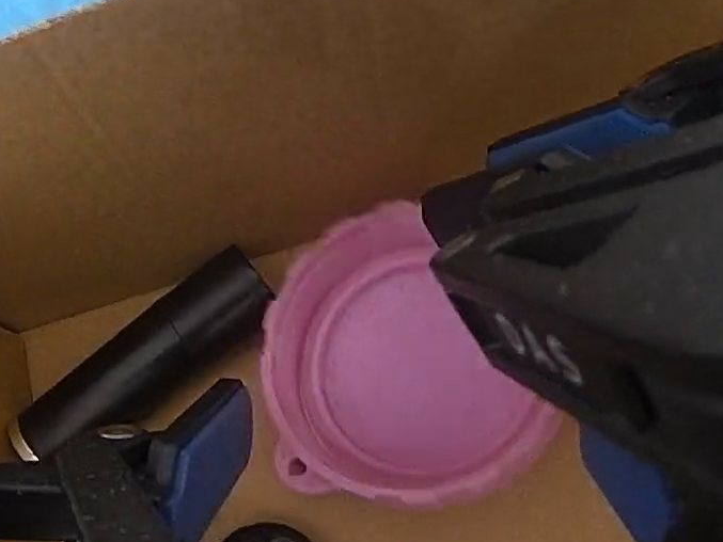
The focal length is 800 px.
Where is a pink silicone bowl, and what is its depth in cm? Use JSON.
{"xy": [388, 403], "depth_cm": 19.4}
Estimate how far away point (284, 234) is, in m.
0.208
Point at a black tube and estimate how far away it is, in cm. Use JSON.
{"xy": [216, 307], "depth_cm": 19.5}
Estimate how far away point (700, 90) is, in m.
0.136
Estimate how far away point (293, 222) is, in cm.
20.5
